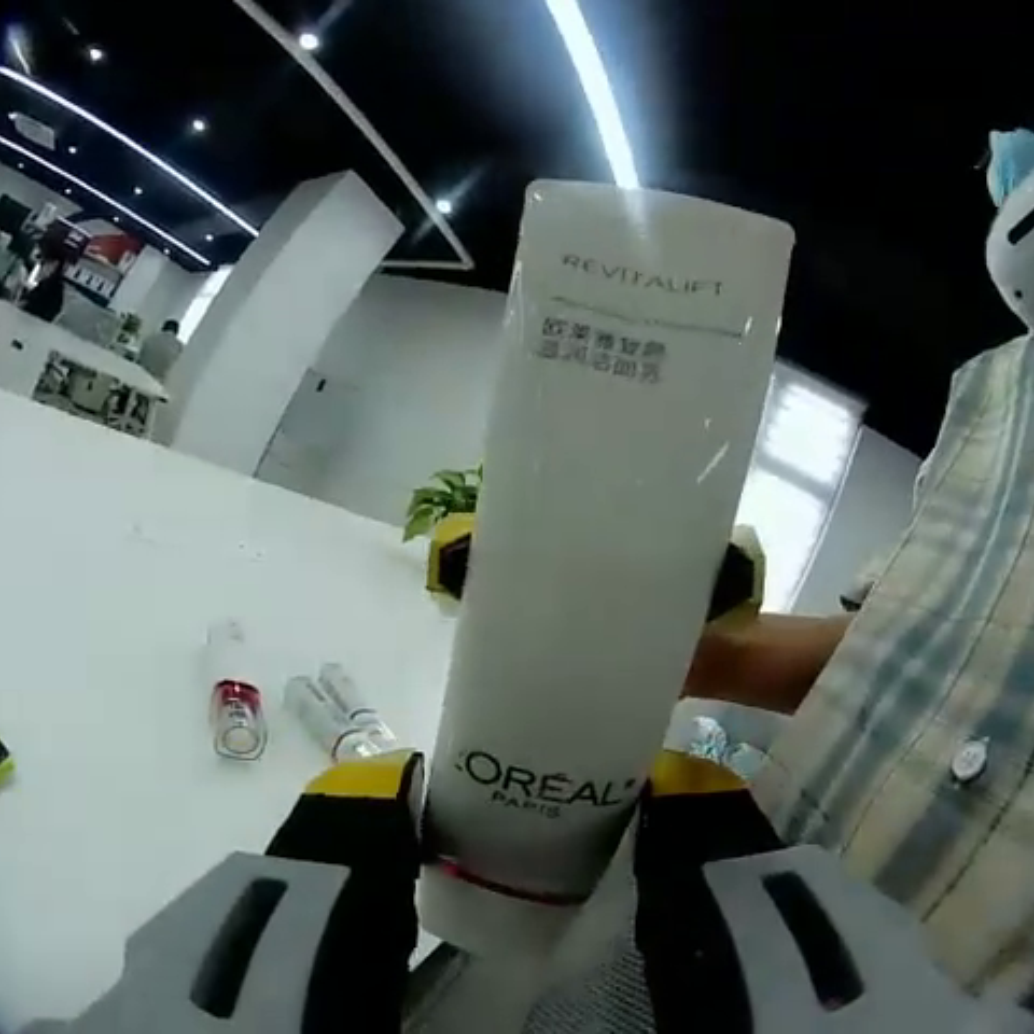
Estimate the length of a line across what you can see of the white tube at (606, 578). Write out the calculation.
Physical size ≈ 4.1 cm
Opposite edges: (473, 556), (709, 596)
Apparent size = √((709 - 473)² + (596 - 556)²) = 239 px
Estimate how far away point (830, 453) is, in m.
2.265
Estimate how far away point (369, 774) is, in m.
0.087
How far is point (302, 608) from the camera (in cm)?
56.8
